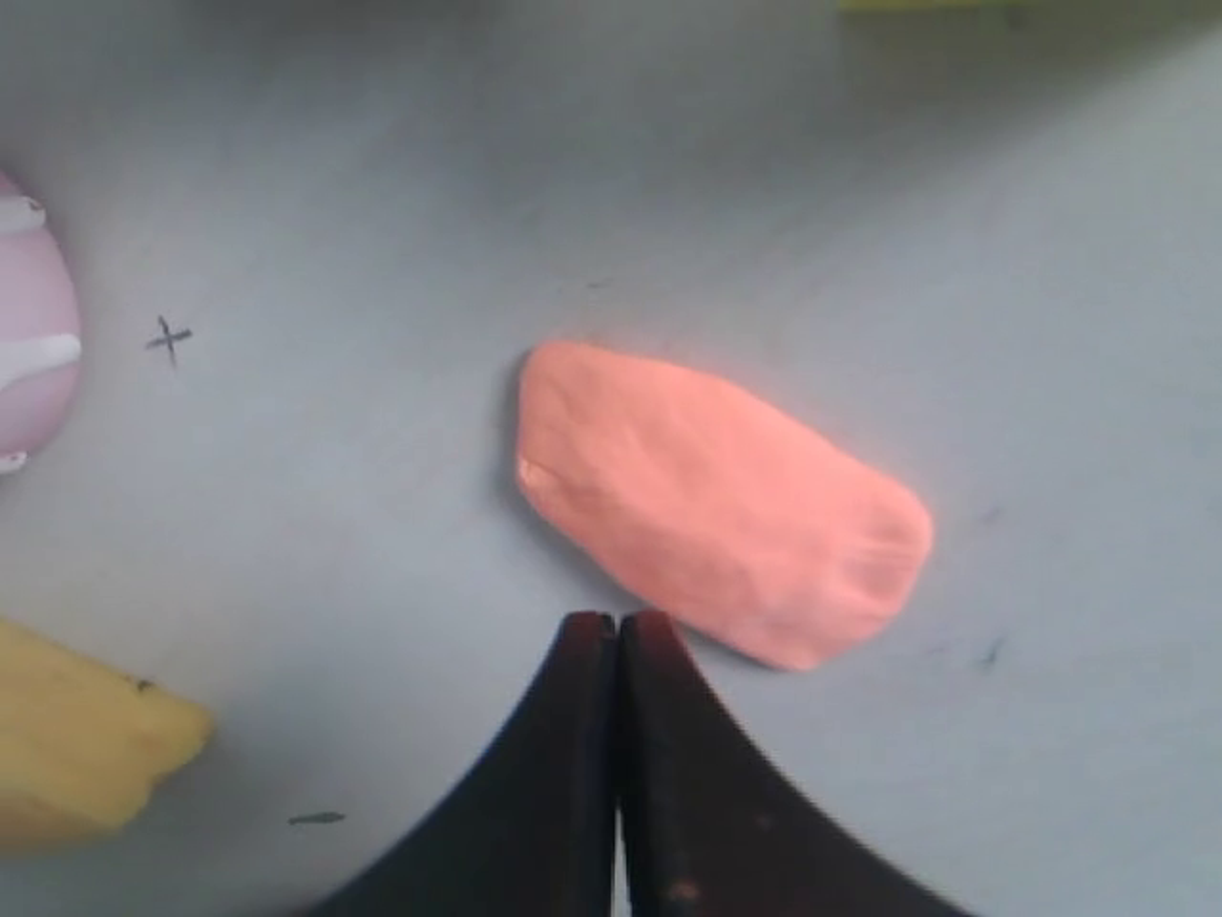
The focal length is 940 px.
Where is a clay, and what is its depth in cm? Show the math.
Location: (715, 505)
Edge pixels: (520, 396), (898, 612)
Size in pixels = sqrt((898 - 520)^2 + (612 - 396)^2) = 435 px
Physical size: about 7.3 cm
Depth = focal length * physical size / size in pixels = 940 * 7.3 / 435 = 15.8 cm
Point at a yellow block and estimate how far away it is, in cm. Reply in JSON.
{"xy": [90, 736], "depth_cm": 18.6}
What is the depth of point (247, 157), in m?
0.164
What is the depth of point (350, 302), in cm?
16.7
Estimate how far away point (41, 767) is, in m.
0.177
